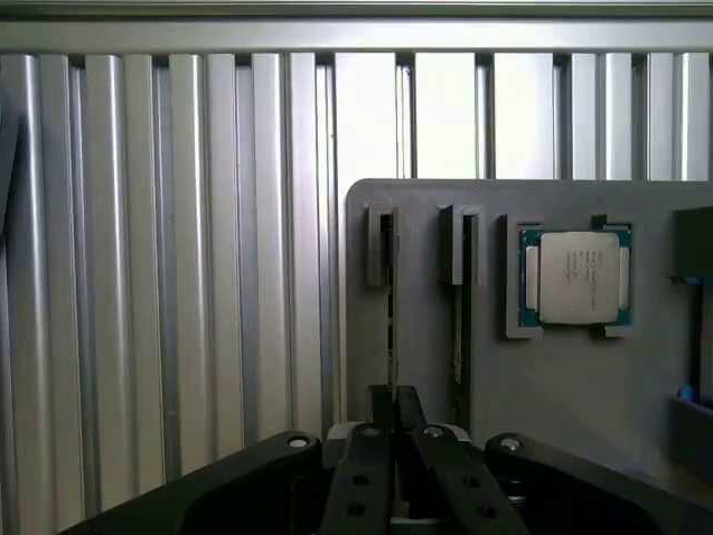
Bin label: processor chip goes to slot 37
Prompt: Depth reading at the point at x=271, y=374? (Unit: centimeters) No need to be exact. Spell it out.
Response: twenty-two centimetres

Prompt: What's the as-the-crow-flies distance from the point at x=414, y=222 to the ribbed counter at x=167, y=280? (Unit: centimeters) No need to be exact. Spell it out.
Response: thirteen centimetres

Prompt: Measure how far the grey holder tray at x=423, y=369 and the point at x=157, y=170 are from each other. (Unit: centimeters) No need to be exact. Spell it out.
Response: sixteen centimetres

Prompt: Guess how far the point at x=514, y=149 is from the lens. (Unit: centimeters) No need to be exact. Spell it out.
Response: twenty-two centimetres

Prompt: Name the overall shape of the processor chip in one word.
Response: Square

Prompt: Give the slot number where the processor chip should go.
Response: Slot 37

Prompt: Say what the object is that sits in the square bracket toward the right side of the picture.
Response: It is a computer processor with a silver metal lid.

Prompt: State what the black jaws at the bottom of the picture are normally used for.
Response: Gripping and holding objects

